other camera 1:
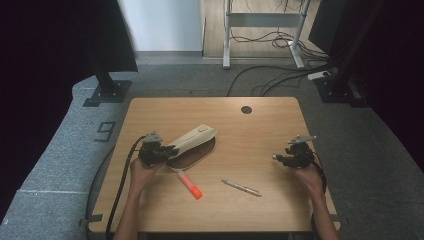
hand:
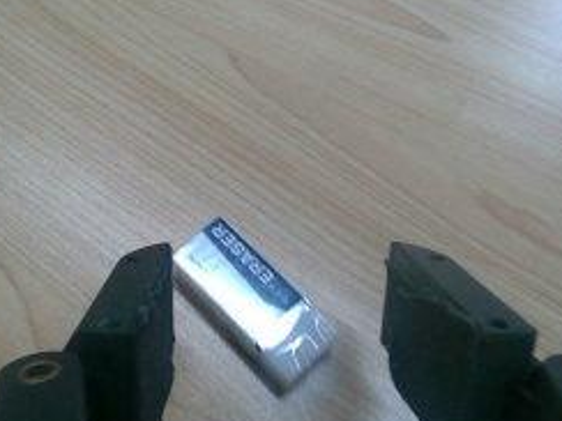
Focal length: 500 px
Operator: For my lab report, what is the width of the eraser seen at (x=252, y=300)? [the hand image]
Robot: 0.019m.
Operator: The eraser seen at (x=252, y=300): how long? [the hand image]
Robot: 0.043m.
